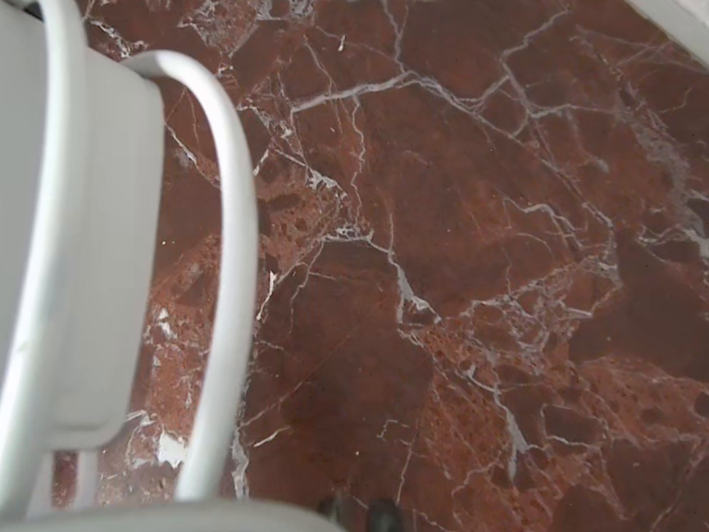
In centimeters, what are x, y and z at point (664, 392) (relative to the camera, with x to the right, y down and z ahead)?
(15.1, 5.6, 27.9)

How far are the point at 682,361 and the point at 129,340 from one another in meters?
0.271

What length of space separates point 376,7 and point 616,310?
239 mm

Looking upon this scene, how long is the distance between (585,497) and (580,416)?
0.111ft

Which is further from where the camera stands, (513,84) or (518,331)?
(513,84)

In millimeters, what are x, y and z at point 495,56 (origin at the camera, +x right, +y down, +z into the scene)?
(90, -127, 347)

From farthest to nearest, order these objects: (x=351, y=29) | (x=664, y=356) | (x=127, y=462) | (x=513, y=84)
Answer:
(x=351, y=29), (x=513, y=84), (x=127, y=462), (x=664, y=356)

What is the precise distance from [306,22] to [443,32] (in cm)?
9.7

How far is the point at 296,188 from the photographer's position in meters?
0.342

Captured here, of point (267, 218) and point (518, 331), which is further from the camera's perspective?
point (267, 218)

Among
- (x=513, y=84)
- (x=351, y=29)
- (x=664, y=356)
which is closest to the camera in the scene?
(x=664, y=356)

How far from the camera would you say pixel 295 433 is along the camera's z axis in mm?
301

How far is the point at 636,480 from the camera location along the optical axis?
27.0 centimetres

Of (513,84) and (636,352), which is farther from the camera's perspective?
(513,84)

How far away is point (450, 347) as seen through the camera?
30.0cm

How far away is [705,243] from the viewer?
0.966ft

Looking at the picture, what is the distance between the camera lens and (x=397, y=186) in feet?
1.088

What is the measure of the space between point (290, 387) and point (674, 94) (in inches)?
10.73

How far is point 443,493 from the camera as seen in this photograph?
282 millimetres

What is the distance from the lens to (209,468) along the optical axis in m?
0.095

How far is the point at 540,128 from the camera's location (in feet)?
1.076

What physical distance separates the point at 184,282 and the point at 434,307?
149 mm

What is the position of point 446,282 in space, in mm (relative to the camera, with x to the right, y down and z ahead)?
(50, 7, 311)
